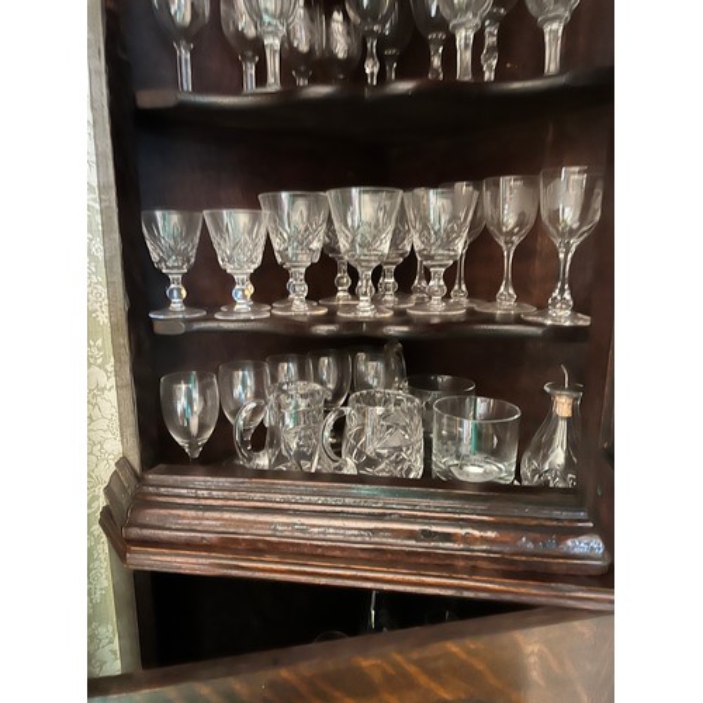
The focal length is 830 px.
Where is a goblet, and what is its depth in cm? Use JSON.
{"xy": [567, 231], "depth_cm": 83.0}
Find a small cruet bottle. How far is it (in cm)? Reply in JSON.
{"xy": [556, 439], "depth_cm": 89.8}
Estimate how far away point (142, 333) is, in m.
0.870
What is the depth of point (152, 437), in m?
0.889
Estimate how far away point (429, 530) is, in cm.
79.2
